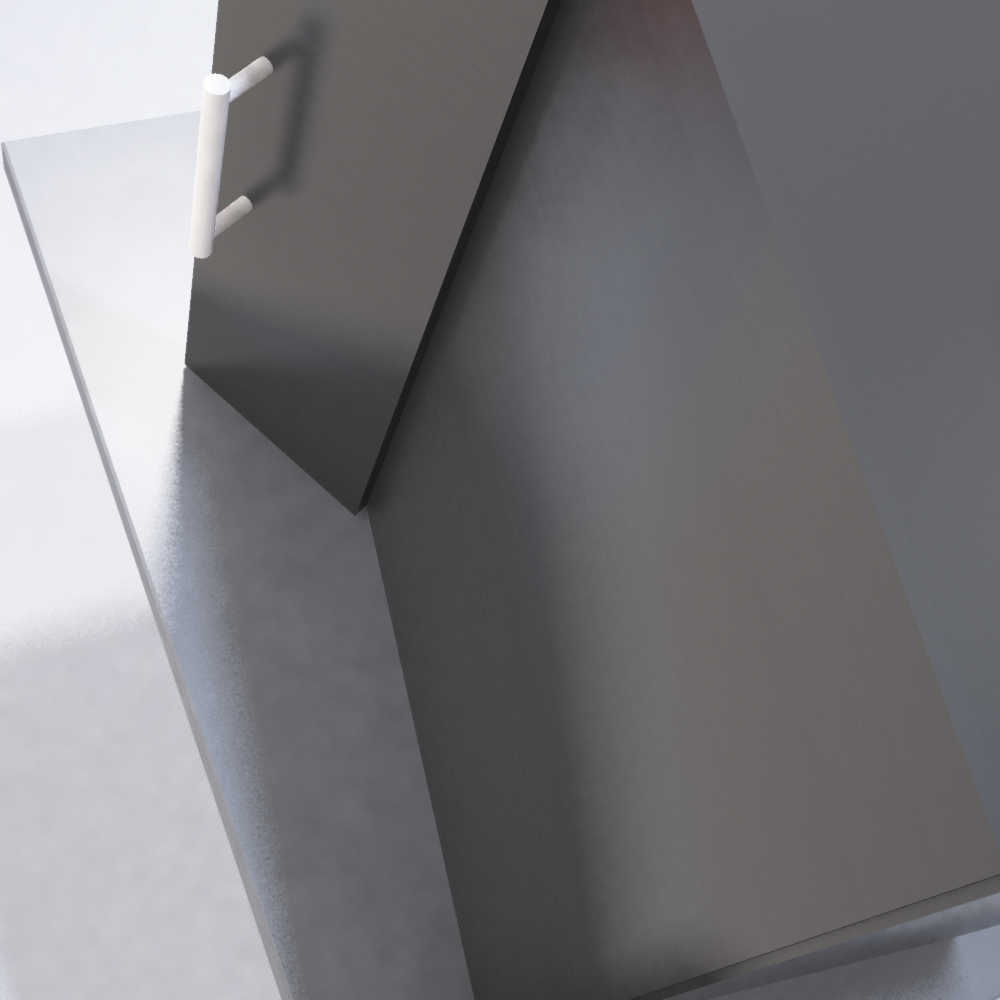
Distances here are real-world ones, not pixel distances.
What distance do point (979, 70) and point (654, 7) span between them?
0.097 metres

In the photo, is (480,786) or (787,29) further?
(480,786)

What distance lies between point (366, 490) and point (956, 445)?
50.0cm

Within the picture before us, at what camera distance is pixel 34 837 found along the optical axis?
1.452 metres

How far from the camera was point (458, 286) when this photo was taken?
634mm

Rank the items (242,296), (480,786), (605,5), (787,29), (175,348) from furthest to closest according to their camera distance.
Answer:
(175,348) → (242,296) → (480,786) → (605,5) → (787,29)

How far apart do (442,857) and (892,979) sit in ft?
0.878

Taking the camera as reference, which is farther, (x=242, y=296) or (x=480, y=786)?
(x=242, y=296)

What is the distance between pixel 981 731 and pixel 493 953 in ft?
1.420

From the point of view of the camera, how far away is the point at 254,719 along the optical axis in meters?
0.786

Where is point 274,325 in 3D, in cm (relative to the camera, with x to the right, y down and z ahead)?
(-11.9, -9.2, 75.4)

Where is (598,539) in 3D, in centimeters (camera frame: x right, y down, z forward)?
(3.5, 1.4, 51.3)

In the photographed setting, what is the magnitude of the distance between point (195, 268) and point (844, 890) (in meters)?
0.520

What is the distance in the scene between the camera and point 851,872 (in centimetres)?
37.3

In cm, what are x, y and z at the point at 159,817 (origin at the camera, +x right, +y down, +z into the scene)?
(-35.5, 33.1, 149.0)

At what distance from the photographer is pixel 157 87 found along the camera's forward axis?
1.876 meters

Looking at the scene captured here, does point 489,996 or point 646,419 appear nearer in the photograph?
point 646,419

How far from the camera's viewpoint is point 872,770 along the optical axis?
35.8 cm

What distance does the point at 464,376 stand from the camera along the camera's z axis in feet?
2.103

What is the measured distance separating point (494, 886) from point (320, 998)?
121 mm

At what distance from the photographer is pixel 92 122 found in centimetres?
182.9

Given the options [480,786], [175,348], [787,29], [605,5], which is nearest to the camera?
[787,29]

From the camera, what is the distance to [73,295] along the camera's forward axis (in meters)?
0.867
